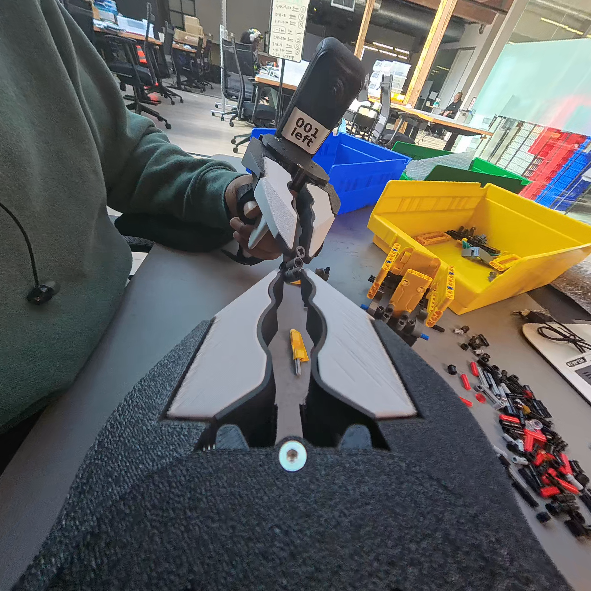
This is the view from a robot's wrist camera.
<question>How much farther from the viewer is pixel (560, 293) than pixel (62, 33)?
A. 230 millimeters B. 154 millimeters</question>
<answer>A. 230 millimeters</answer>
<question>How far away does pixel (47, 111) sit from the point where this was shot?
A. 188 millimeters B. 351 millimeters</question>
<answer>A. 188 millimeters</answer>
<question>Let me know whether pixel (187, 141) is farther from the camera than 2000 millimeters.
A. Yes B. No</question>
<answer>A. Yes</answer>
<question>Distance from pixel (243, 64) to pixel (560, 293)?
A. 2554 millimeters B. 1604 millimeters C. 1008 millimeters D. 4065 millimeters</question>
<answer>D. 4065 millimeters</answer>
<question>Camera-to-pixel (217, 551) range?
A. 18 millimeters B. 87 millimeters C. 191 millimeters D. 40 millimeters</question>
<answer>D. 40 millimeters</answer>
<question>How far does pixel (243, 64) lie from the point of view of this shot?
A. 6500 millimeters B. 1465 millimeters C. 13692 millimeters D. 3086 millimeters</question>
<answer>D. 3086 millimeters</answer>
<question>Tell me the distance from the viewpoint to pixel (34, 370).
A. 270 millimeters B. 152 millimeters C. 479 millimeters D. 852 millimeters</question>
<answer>B. 152 millimeters</answer>
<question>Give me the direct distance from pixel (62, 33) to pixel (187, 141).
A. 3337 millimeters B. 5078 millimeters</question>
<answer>A. 3337 millimeters</answer>
